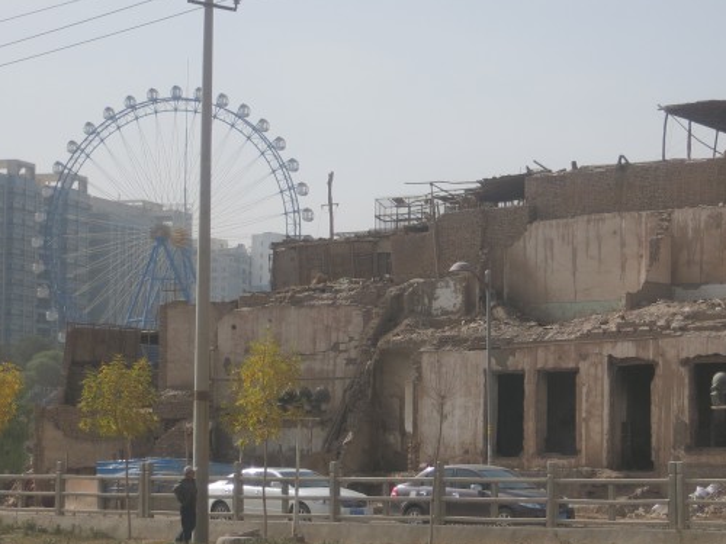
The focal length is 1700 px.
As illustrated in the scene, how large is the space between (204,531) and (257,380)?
21.3 meters

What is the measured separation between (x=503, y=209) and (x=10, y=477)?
1145 inches

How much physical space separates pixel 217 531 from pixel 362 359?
24.4 meters

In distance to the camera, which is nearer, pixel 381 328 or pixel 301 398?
pixel 301 398

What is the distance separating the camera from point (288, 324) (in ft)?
206

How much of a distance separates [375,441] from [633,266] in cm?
1082

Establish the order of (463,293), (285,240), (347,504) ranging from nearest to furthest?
(347,504) < (463,293) < (285,240)

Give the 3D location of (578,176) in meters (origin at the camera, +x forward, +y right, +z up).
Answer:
(62.69, 7.98, 3.55)

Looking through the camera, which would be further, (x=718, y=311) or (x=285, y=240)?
(x=285, y=240)

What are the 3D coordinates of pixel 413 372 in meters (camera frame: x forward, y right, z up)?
(55.78, 1.65, -3.29)

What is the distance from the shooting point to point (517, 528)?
30993 millimetres

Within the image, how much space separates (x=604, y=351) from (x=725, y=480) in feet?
69.4

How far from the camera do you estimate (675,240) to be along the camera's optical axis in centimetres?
5761

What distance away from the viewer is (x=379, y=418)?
5877 centimetres

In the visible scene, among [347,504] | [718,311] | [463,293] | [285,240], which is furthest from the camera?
[285,240]

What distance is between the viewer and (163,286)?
7765 cm

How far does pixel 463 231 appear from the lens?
2554 inches

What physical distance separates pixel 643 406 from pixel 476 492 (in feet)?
49.6

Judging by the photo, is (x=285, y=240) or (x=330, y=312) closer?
(x=330, y=312)

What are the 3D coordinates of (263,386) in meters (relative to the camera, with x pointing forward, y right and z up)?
(52.71, -3.07, -3.55)

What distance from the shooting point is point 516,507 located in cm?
3774

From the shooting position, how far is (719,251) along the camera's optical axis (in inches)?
2225

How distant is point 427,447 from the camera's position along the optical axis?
181ft
